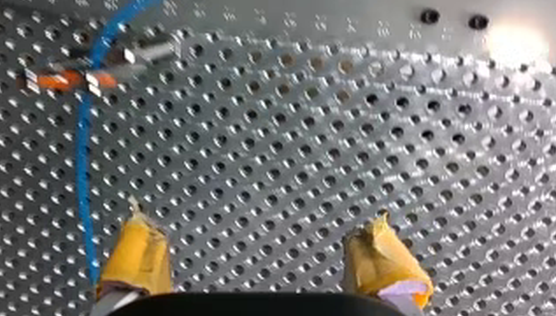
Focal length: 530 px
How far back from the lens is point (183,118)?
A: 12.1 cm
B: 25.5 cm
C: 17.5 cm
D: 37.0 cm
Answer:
D
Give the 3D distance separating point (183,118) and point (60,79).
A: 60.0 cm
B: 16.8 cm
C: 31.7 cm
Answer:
B
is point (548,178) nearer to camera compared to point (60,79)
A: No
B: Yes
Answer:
A
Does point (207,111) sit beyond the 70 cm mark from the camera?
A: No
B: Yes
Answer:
A
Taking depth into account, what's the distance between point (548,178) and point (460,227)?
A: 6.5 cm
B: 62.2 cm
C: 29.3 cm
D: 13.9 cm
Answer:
A
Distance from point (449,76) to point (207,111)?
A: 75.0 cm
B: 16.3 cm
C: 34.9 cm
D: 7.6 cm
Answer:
B
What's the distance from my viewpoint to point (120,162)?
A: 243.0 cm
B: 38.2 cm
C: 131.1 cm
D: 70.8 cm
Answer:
B
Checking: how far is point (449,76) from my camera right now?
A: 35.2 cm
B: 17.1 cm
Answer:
A
